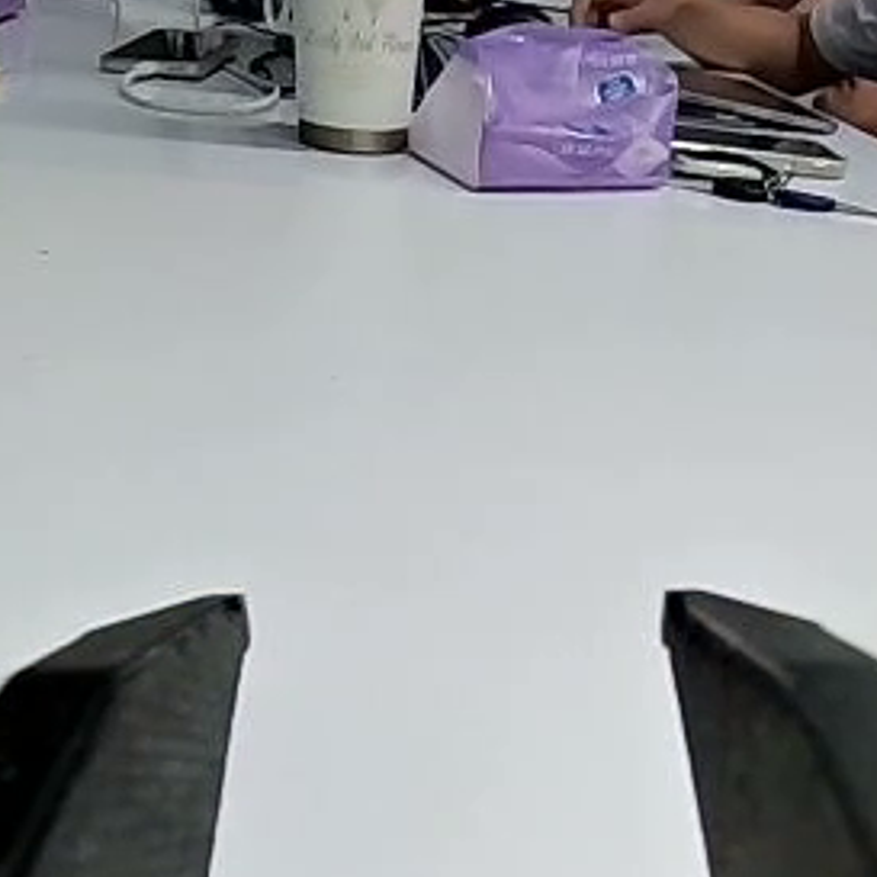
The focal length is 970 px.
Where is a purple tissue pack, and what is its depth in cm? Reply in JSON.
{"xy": [534, 104], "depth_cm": 47.9}
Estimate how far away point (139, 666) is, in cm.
7.6
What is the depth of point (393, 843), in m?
0.153
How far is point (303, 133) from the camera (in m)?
0.541
